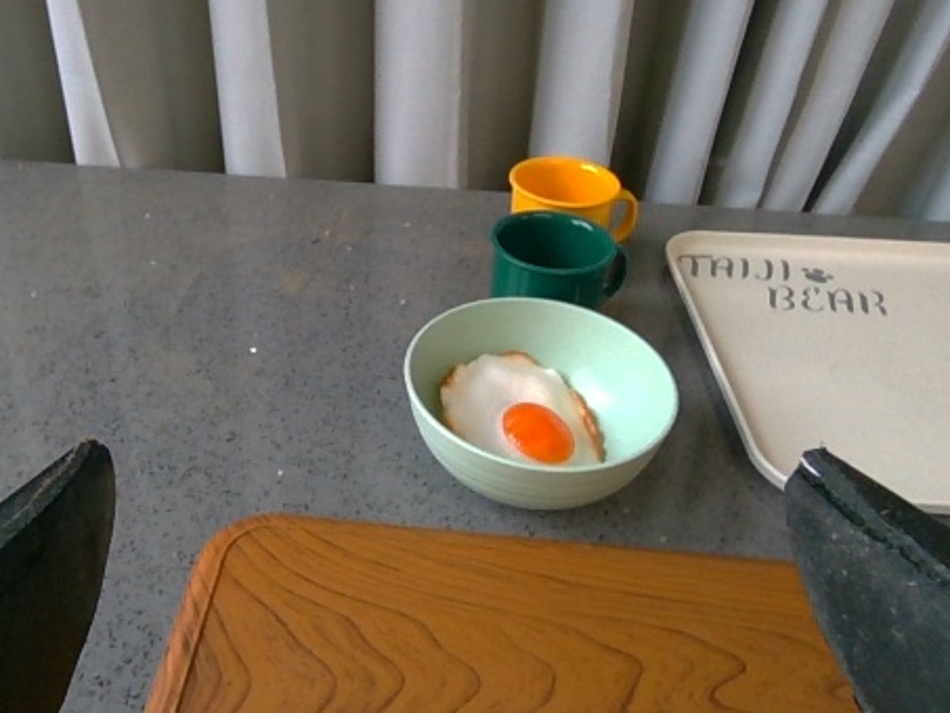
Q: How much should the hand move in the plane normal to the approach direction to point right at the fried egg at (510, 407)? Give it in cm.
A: right 6.3 cm; down 18.8 cm
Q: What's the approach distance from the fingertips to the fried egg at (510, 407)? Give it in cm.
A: 25.6 cm
